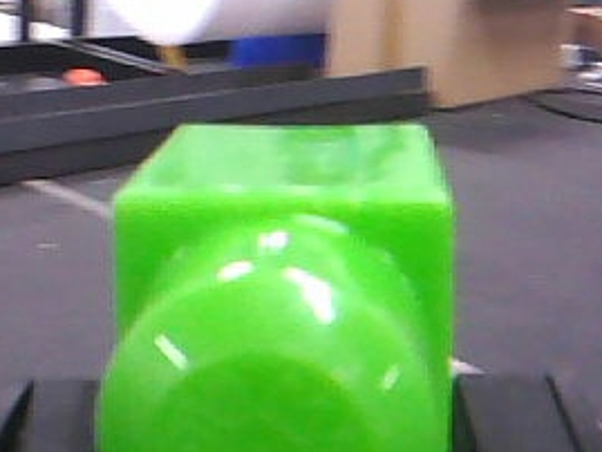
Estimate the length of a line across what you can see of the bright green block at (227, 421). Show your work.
True size ≈ 3.1 cm
Edges: (99, 419), (448, 425)
Size in the image = √((448 − 99)² + (425 − 419)²) = 349 px
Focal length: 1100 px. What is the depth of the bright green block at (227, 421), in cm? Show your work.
Distance from the camera = focal length × true size / size in the image = 1100 × 3.1 / 349 = 9.8 cm
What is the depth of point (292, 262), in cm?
9.8
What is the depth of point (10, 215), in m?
1.238
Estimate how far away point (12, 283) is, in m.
1.048
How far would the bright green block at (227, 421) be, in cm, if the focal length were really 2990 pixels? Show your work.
Distance from the camera = focal length × true size / size in the image = 2990 × 3.1 / 349 = 26.6 cm
